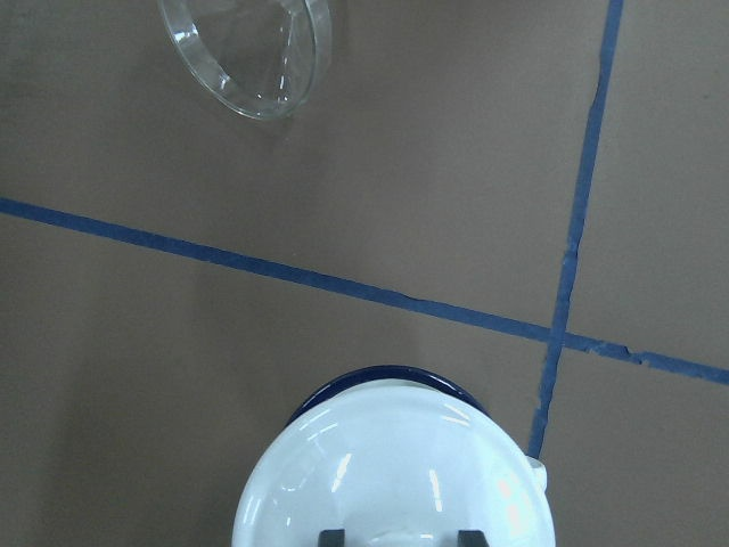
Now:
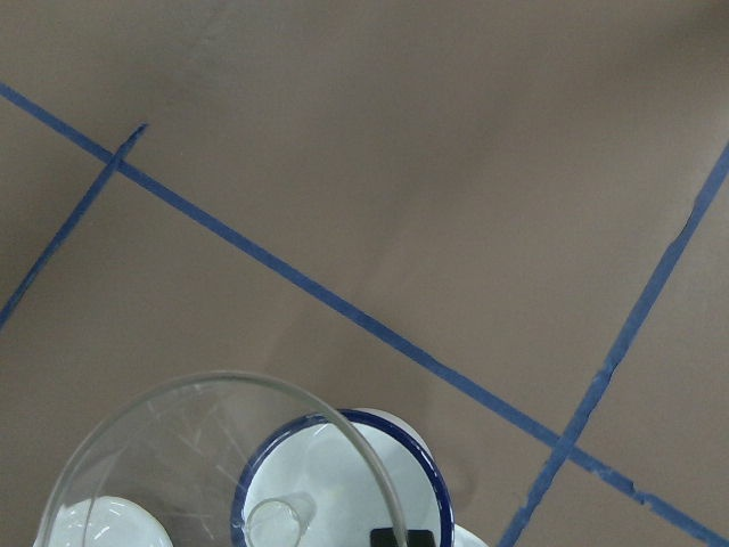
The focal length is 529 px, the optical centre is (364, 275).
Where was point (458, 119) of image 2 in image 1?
[348, 38]
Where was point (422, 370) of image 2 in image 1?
[397, 312]
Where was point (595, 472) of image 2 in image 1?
[591, 350]
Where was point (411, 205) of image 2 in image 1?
[329, 143]
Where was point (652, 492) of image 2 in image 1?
[645, 350]
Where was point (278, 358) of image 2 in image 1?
[240, 352]
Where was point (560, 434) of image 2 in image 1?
[550, 326]
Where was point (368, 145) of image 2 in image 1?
[260, 91]
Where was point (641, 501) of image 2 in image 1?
[639, 362]
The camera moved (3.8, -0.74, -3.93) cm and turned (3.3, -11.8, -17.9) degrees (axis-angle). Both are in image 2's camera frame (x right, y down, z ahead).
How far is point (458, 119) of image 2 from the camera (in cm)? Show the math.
Same point in image 1: (348, 38)
Lens distortion: small
With the camera's turn undone = (348, 38) rotated by (-3.3, 11.8, 17.9) degrees = (525, 91)
Parallax in x = 525 − 458 = 67 px
Pixels from centre = 525 − 364 = 161 px
Depth = (focal length × move right − pixels from centre × move ahead) / parallax = (529 × 3.8 − 161 × (-3.93)) / 67 = (2010.2 − (-632.73)) / 67 = 2642.93 / 67 = 39.4 cm
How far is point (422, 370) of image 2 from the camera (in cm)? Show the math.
Same point in image 1: (397, 312)
Lens distortion: small
With the camera's turn undone = (397, 312) rotated by (-3.3, 11.8, 17.9) degrees = (490, 370)
Parallax in x = 490 − 422 = 68 px
Pixels from centre = 490 − 364 = 126 px
Depth = (focal length × move right − pixels from centre × move ahead) / parallax = (529 × 3.8 − 126 × (-3.93)) / 68 = (2010.2 − (-495.18)) / 68 = 2505.38 / 68 = 36.8 cm
